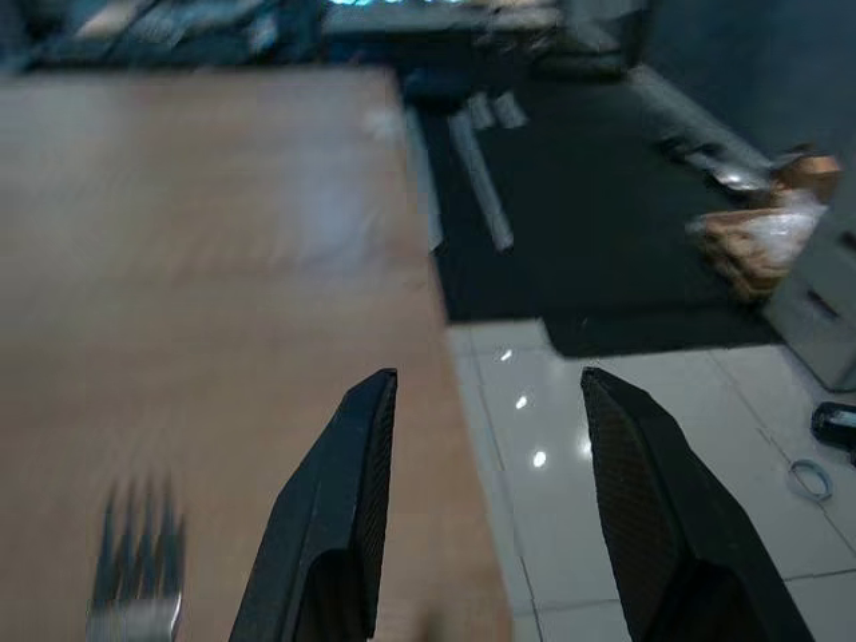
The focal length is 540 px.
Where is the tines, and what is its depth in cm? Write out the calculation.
Position in the image: (134, 590)
Endpoints: (137, 496), (137, 599)
Size in pixels = 599 − 496 = 103 px
Real size ≈ 3.1 cm
Depth = focal length × real size / size in pixels = 540 × 3.1 / 103 = 16.3 cm
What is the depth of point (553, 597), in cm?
77.6
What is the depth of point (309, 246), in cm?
28.5
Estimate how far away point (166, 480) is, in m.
0.174
